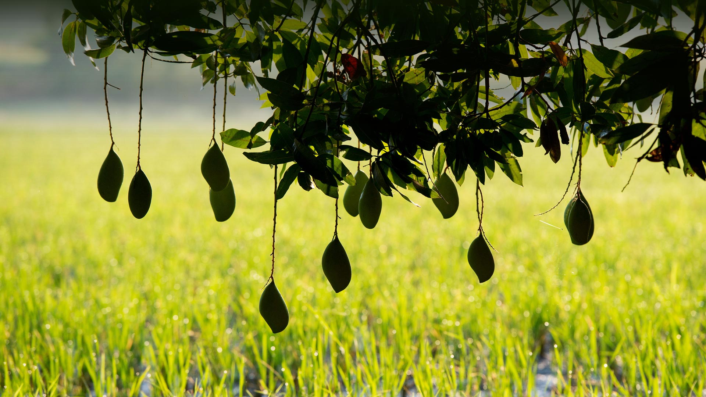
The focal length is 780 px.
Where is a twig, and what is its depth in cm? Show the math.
Pixel: (141, 110)
Endpoints: (136, 171), (145, 49)
Size in the image = √((145 - 136)² + (171 - 49)²) = 122 px
Real size ≈ 24.2 cm
Depth = focal length · real size / size in the image = 780 · 24.2 / 122 = 154.7 cm
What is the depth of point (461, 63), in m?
1.456
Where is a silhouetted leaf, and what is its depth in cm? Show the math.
Pixel: (399, 48)
Endpoints: (372, 50), (428, 45)
Size in the image = √((428 - 372)² + (50 - 45)²) = 56 px
Real size ≈ 10.8 cm
Depth = focal length · real size / size in the image = 780 · 10.8 / 56 = 150.4 cm
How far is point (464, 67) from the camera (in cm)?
146.5
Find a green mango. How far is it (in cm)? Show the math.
Pixel: (336, 265)
Endpoints: (333, 237), (340, 291)
Size in the image = √((340 - 333)² + (291 - 237)²) = 54 px
Real size ≈ 11.0 cm
Depth = focal length · real size / size in the image = 780 · 11.0 / 54 = 158.9 cm
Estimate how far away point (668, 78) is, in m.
1.353
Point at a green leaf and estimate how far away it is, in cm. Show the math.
Pixel: (187, 42)
Endpoints: (154, 42), (220, 42)
Size in the image = 220 - 154 = 66 px
Real size ≈ 12.3 cm
Depth = focal length · real size / size in the image = 780 · 12.3 / 66 = 145.4 cm
